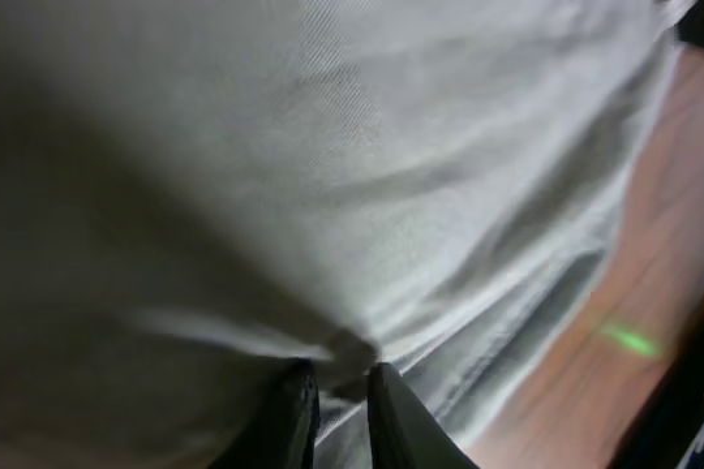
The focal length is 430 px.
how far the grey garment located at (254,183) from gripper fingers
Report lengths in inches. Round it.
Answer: 2 in
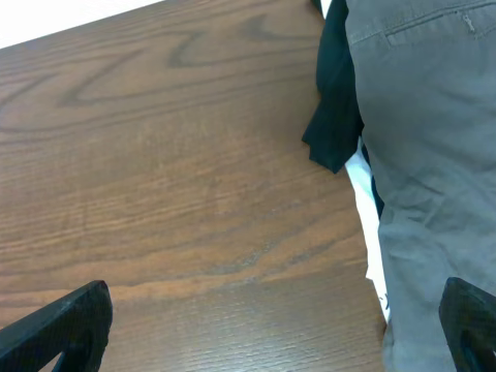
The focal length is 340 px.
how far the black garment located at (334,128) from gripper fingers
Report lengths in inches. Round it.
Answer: 9 in
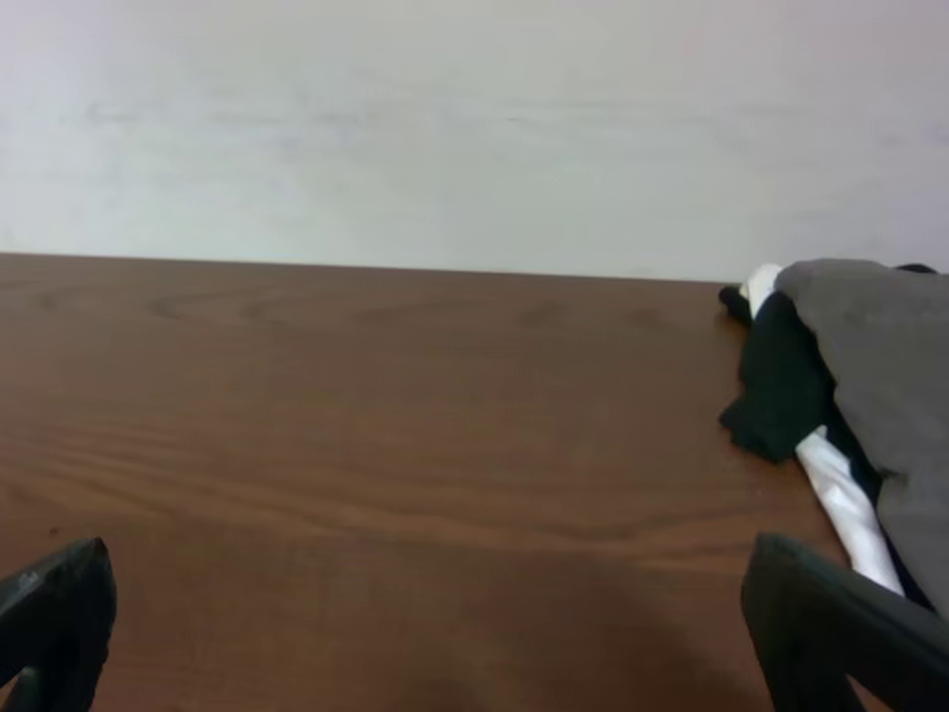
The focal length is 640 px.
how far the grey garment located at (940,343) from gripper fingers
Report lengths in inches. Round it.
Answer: 17 in
